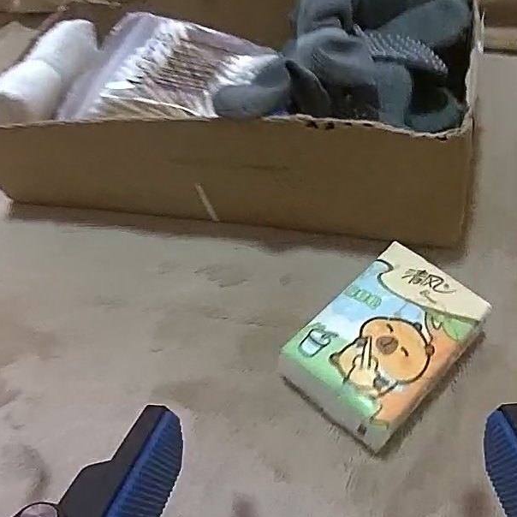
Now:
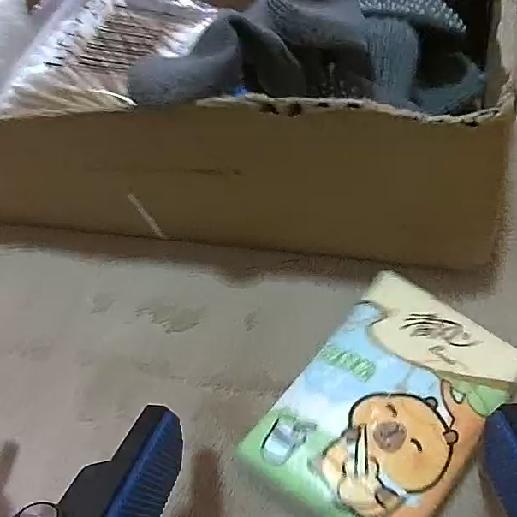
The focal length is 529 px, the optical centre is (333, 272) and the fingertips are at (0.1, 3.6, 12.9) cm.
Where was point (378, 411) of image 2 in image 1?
[380, 328]
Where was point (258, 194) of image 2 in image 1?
[296, 185]
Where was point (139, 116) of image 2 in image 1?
[217, 124]
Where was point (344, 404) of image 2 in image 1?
[357, 322]
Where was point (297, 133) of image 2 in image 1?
[329, 142]
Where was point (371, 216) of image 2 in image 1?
[377, 203]
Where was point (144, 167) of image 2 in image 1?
[212, 162]
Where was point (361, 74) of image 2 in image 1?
[370, 103]
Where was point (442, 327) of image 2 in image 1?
[430, 279]
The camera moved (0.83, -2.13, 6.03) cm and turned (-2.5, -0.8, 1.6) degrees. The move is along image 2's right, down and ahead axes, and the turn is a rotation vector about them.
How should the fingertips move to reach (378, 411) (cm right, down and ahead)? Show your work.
Same point in image 1: (380, 328)
Lens distortion: small
Without the rotation = (380, 328) rotated by (2.5, 0.8, -1.6) degrees = (388, 303)
Disparity in y = 303 - 411 = -108 px
Pixels from centre = 303 - 272 = 31 px
Depth = (focal length * move down - pixels from centre * move ahead) / disparity = (529 * (-2.13) - 31 * 6.03) / (-108) = (-1126.77 - 186.93) / (-108) = -1313.7 / (-108) = 12.2 cm
Right of the camera = (x - centre x) * depth / focal length = (378 - 333) * 12.2 / 529 = 1.0 cm
Down from the camera = (y - centre y) * depth / focal length = (411 - 272) * 12.2 / 529 = 3.2 cm
Offset = (right, down, depth) - fingertips = (1.0, 3.2, 12.2) - (0.1, 3.6, 12.9) = (0.9, -0.4, -0.7) cm
If I closed now, would that point be between the fingertips? yes
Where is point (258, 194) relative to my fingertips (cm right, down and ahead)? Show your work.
Same point in image 1: (296, 185)
Lens distortion: small
Without the rotation = (296, 185) rotated by (2.5, 0.8, -1.6) degrees = (300, 162)
Disparity in x = 300 - 258 = 42 px
Pixels from centre = 300 - 333 = -33 px
Depth = (focal length * move right - pixels from centre * move ahead) / disparity = (529 * 0.83 - (-33) * 6.03) / 42 = (439.07 - (-198.99)) / 42 = 638.06 / 42 = 15.2 cm
Right of the camera = (x - centre x) * depth / focal length = (258 - 333) * 15.2 / 529 = -2.2 cm
Down from the camera = (y - centre y) * depth / focal length = (194 - 272) * 15.2 / 529 = -2.2 cm
Offset = (right, down, depth) - fingertips = (-2.2, -2.2, 15.2) - (0.1, 3.6, 12.9) = (-2.3, -5.8, 2.3) cm
If I closed now, would that point be between the fingertips? no
